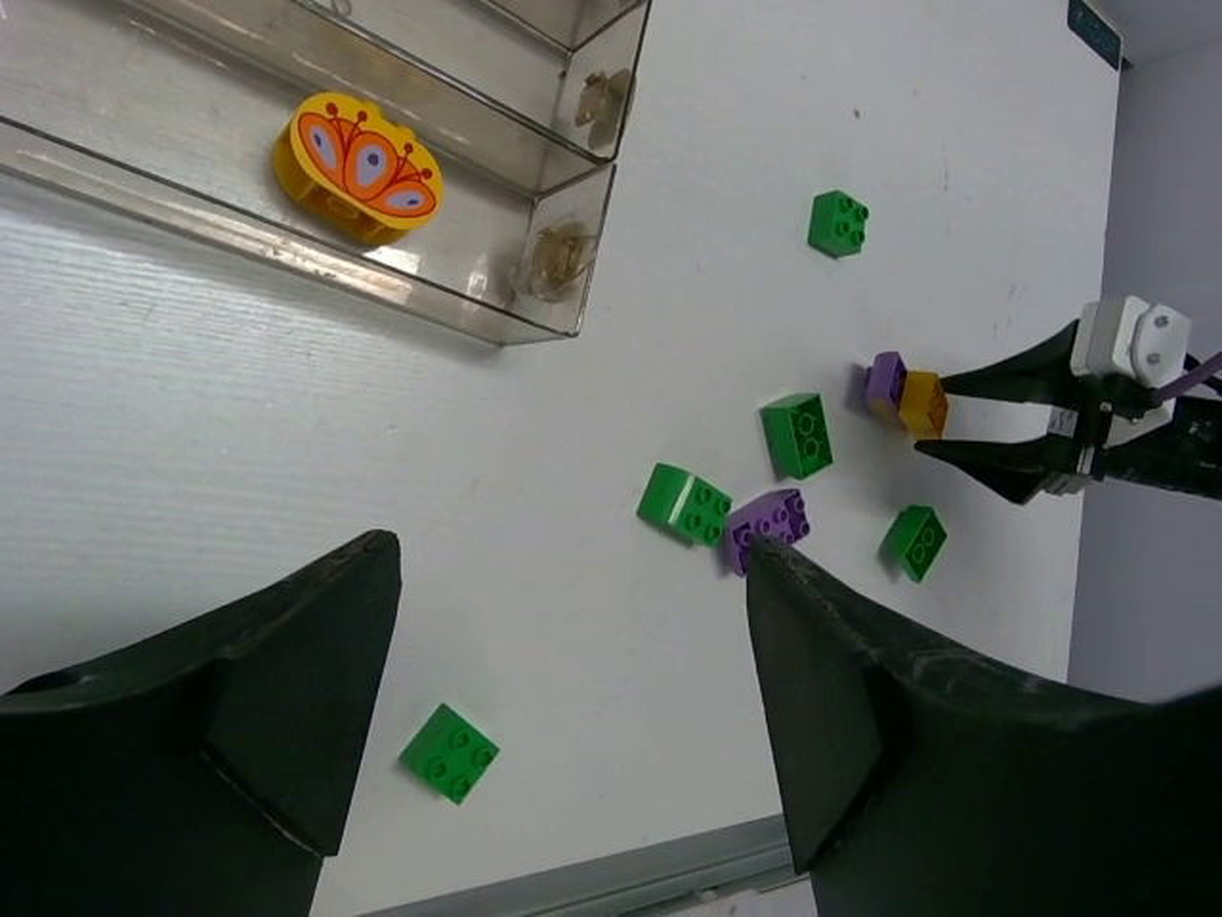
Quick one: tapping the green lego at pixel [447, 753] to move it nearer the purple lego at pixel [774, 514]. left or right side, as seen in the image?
Left
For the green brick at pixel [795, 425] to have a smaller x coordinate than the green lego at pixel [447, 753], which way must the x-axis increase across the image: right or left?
Left
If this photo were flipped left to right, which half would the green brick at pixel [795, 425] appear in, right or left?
Left
